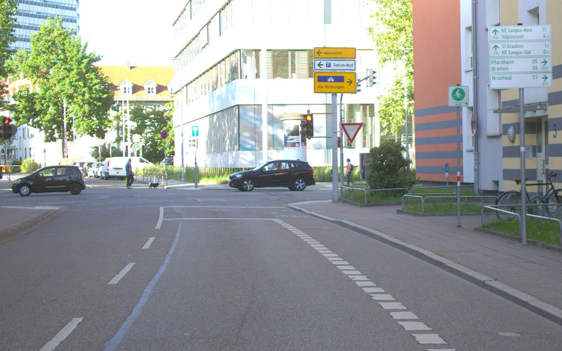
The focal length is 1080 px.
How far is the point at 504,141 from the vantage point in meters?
27.6

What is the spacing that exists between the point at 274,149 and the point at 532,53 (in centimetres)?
5224

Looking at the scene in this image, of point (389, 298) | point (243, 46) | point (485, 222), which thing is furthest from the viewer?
point (243, 46)

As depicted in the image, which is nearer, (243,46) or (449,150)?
(449,150)

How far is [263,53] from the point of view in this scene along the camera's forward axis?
73.3m

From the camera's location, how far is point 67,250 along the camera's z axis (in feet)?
64.4

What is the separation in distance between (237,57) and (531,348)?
70111 millimetres

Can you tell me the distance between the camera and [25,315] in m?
10.9

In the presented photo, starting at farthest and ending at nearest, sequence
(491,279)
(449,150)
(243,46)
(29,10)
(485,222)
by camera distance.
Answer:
1. (243,46)
2. (29,10)
3. (449,150)
4. (485,222)
5. (491,279)

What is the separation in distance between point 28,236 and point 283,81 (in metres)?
49.2

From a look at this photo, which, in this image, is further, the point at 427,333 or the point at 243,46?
the point at 243,46

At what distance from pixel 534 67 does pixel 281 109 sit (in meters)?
56.4

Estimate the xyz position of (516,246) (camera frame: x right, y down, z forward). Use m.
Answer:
(3.77, 1.13, 17.22)

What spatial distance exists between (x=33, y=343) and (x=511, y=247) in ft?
32.9

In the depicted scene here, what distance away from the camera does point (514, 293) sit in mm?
11926

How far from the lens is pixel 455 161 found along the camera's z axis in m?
40.0

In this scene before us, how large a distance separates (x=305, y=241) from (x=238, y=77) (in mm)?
58127

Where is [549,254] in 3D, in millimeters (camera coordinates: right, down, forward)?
(3931, 1148, 15766)

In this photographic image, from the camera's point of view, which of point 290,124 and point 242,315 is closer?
point 242,315

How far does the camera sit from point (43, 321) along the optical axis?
34.0 feet

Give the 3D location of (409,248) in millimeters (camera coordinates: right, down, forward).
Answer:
(2239, 1267, 18684)

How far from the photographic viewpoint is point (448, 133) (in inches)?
1600

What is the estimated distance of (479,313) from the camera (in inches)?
423
